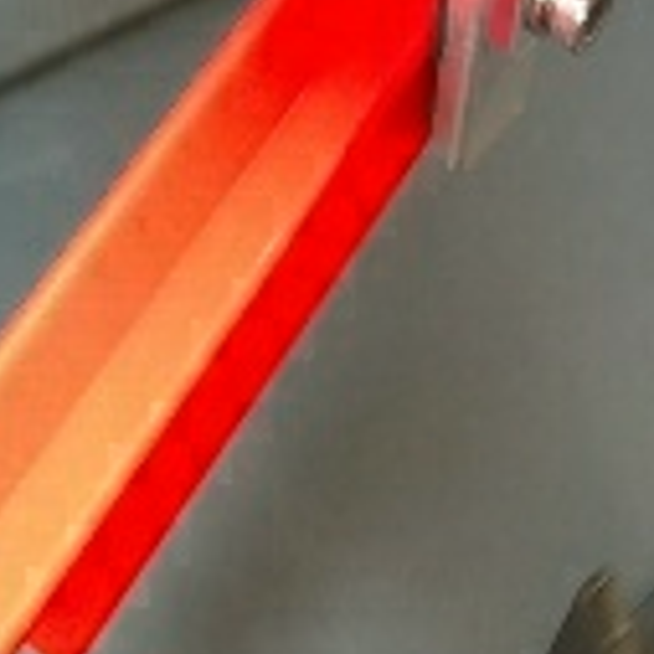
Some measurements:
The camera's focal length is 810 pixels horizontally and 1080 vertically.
camera range to the point at [239, 33] ... 5.1 inches
depth to the point at [2, 157] ... 10.4 inches
measured distance the point at [270, 548] to the point at [327, 496] ... 0.7 inches
farther of the point at [327, 496] and the point at [301, 18] ... The point at [327, 496]
closer one (the point at [270, 548], the point at [167, 33]) ... The point at [270, 548]
